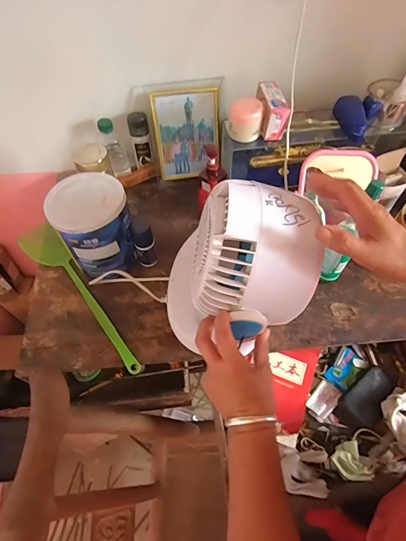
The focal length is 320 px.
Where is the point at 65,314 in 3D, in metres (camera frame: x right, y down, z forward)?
(-0.267, 0.085, 0.619)

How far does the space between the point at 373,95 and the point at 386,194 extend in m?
0.192

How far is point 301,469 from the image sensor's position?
1.880 ft

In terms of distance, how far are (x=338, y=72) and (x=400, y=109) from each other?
194 mm

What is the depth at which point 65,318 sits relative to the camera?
614mm

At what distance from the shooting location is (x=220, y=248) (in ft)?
1.232

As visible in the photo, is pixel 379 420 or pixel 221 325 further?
pixel 379 420

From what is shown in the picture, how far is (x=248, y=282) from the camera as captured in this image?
14.75 inches

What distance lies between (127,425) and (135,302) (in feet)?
0.734

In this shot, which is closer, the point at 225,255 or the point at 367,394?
the point at 225,255

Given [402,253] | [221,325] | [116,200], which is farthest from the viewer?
[116,200]

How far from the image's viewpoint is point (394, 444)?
1.936ft

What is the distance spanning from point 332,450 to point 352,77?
0.783 metres

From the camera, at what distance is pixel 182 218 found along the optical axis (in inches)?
29.55

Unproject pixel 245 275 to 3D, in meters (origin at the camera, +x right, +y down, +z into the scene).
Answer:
(0.049, 0.006, 0.372)

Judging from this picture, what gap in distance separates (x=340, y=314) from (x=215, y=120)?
19.54 inches

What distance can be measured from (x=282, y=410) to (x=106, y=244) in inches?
17.51

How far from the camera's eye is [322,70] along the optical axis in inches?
28.67

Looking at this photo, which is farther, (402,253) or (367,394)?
(367,394)

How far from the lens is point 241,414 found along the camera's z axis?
14.75 inches

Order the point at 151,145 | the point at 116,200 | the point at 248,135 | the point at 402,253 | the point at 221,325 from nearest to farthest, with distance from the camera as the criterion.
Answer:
the point at 402,253 → the point at 221,325 → the point at 116,200 → the point at 248,135 → the point at 151,145

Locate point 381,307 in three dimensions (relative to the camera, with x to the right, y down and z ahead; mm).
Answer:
(347, 73, 621)

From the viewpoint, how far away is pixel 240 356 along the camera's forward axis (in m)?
0.380
